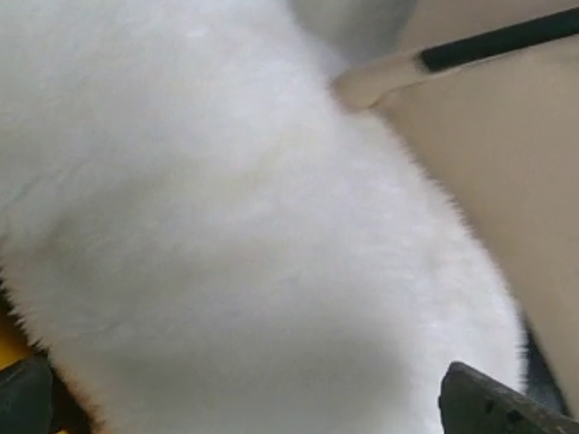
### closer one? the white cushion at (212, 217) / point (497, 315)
the white cushion at (212, 217)

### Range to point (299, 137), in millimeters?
167 mm

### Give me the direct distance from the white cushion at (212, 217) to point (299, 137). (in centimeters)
3.0 cm

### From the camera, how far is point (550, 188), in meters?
0.208 m

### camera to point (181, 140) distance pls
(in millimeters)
157 mm

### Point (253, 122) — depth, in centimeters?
16.2 cm

